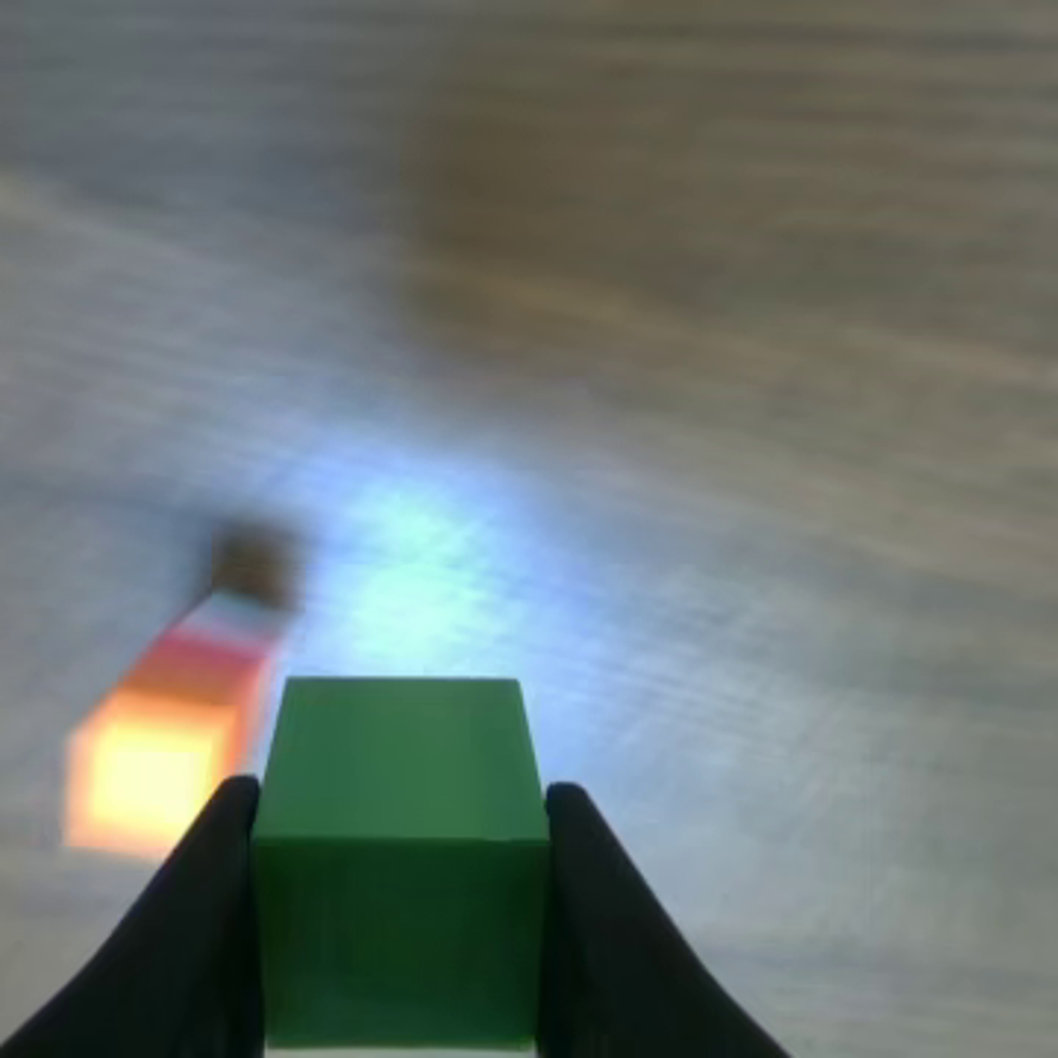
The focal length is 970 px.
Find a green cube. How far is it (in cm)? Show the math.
Position in the image: (404, 827)
Edges: (254, 862), (548, 862)
Apparent size = 548 − 254 = 294 px
Physical size ≈ 2.5 cm
Distance = focal length × physical size ÷ apparent size = 970 × 2.5 ÷ 294 = 8.2 cm
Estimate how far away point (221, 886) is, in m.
0.08
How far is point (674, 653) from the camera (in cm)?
24.7
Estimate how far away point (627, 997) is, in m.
0.07
